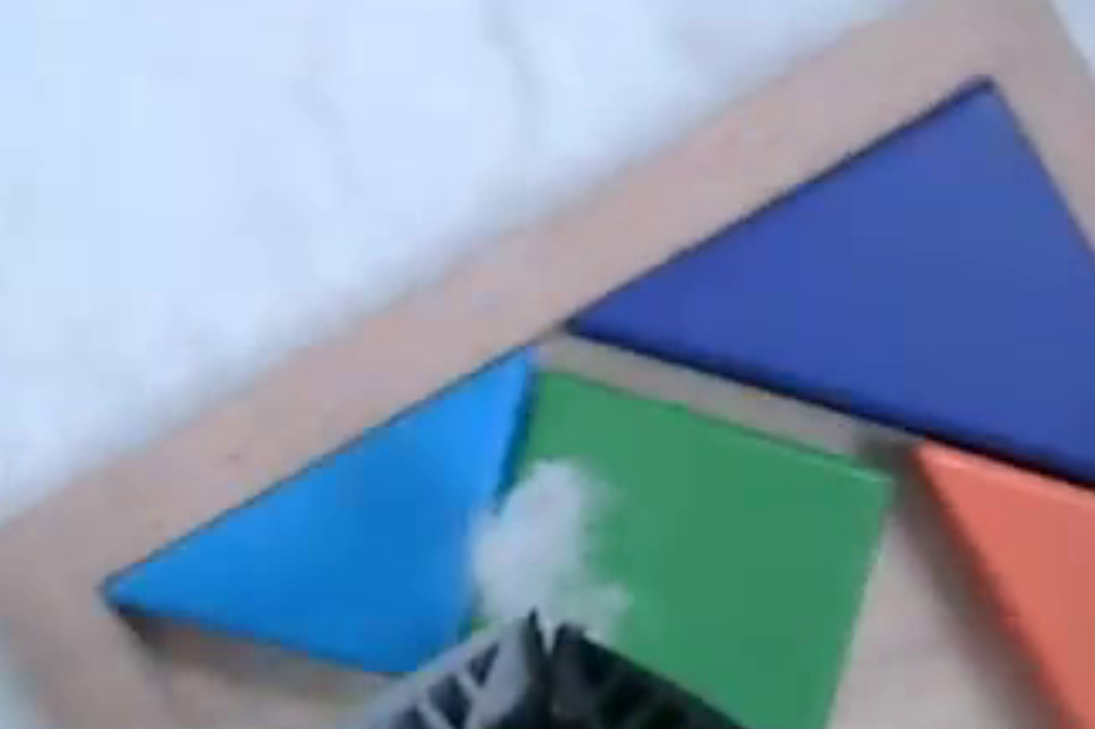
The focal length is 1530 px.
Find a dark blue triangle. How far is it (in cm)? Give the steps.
Pixel: (906, 300)
Endpoints: (905, 430), (1001, 97)
Size in the image = sqrt((1001 - 905)^2 + (430 - 97)^2) = 347 px
Real size: about 3.3 cm
Distance = focal length * real size / size in the image = 1530 * 3.3 / 347 = 14.6 cm
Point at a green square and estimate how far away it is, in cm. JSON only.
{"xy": [720, 550], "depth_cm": 14.2}
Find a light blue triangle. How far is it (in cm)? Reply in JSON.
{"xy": [347, 550], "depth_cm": 14.2}
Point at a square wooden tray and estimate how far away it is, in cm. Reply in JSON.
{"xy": [283, 415], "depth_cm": 14.4}
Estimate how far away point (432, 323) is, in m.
0.145
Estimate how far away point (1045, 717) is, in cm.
14.8
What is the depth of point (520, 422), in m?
0.144
